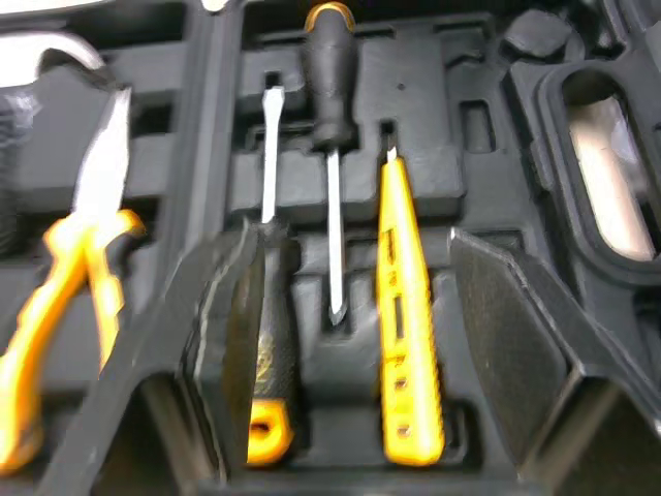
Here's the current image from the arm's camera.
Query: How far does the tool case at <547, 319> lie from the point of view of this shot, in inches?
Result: 2.5 in
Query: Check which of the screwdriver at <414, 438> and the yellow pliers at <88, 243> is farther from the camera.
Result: The yellow pliers
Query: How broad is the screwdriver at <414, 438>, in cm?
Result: 1.8 cm
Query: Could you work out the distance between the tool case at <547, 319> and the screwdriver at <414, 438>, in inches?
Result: 3.0 in
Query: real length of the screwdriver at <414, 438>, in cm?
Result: 12.3 cm
